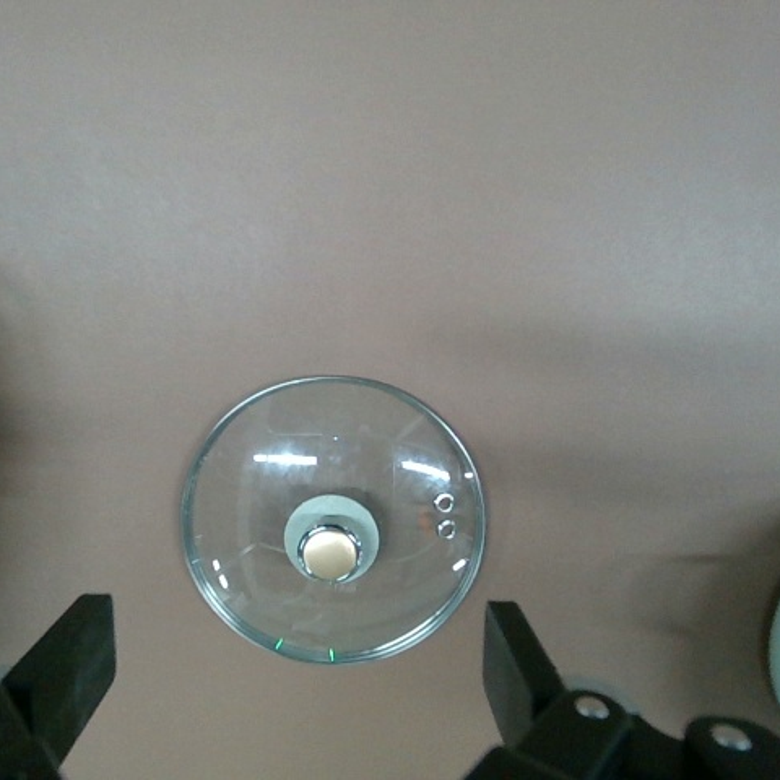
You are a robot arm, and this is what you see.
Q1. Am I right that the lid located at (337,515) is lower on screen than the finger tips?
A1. No.

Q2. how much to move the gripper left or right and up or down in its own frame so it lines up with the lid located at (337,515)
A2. 0.8 centimetres to the right, then 5.1 centimetres down.

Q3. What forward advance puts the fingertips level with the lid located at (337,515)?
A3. Around 29.4 centimetres.

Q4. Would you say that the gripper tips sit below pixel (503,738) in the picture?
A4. No.

